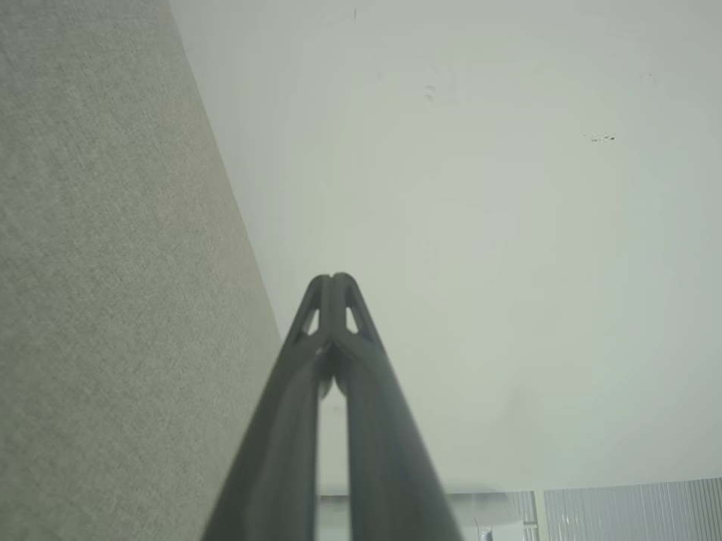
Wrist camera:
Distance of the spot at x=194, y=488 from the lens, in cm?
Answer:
It's 24.8 cm away.
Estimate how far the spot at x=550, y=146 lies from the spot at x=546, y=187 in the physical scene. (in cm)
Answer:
Roughly 6.6 cm in a straight line.
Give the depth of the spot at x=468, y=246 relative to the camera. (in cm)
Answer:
The camera is 65.3 cm from the spot at x=468, y=246.
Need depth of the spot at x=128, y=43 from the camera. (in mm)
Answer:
It's about 221 mm away.
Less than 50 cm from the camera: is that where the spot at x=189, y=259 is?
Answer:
yes
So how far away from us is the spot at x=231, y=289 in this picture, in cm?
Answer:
I'd estimate 33.3 cm.
